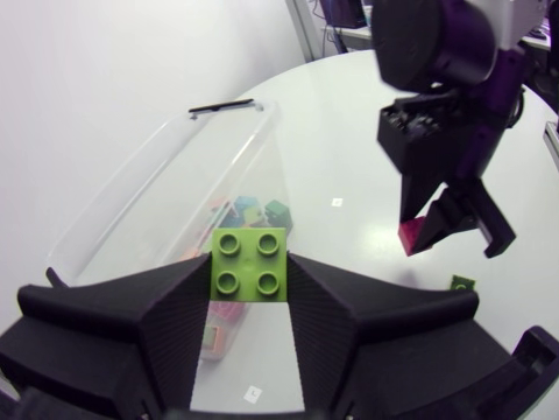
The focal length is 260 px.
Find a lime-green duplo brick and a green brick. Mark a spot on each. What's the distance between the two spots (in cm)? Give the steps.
Lime-green duplo brick: pixel (249, 250), depth ≈ 10.1 cm
Green brick: pixel (464, 281), depth ≈ 19.6 cm
Difference in the image plane ≈ 23.8 cm
Depth difference = 19.6 − 10.1 = 9.5 cm
Straight-line distance = √(difference in the image plane² + depth difference²) = √(23.8² + 9.5²) = 25.6 cm
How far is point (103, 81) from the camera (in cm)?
50.6
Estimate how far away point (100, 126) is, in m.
0.520
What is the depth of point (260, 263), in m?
0.100
